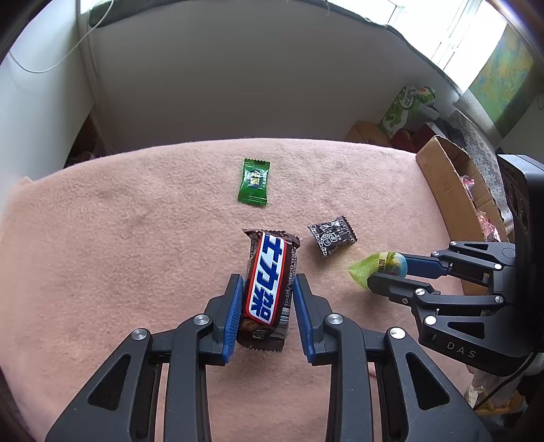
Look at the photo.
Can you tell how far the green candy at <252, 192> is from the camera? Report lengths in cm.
17.7 centimeters

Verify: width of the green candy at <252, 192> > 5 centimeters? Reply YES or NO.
NO

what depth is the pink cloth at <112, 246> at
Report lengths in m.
0.135 meters

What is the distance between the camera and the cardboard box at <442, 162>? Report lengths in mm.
221 millimeters

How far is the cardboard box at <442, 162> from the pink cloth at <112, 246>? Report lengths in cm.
41.3 centimeters

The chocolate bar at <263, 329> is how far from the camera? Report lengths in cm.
11.0 centimeters

